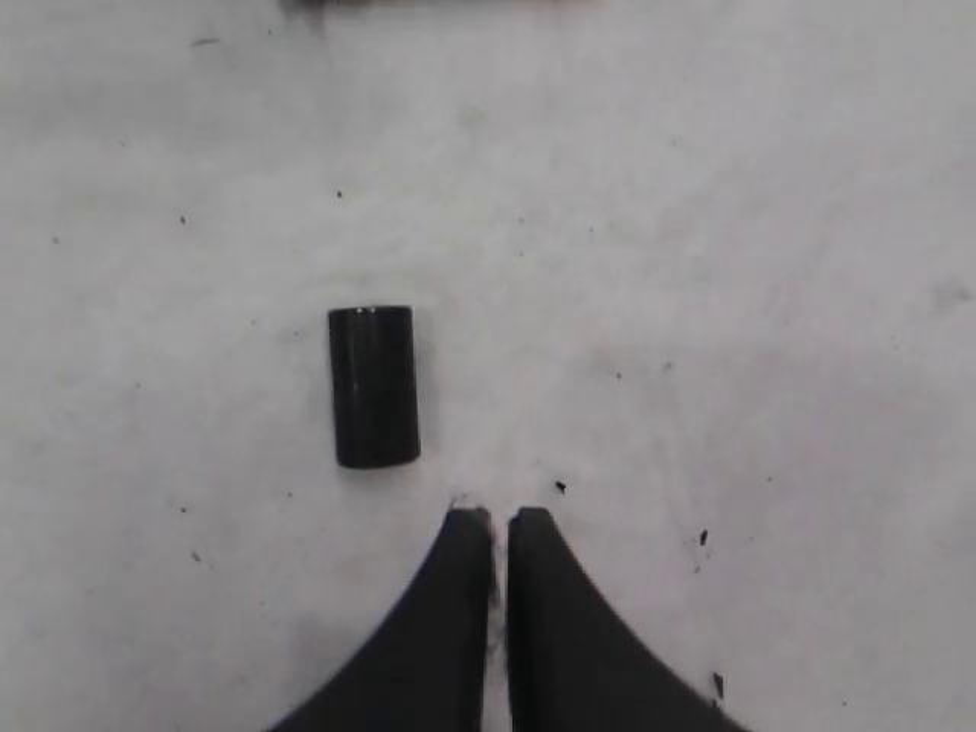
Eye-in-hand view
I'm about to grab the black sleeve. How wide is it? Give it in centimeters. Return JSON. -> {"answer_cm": 1.8}
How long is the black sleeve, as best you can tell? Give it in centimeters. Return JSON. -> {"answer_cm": 3.5}
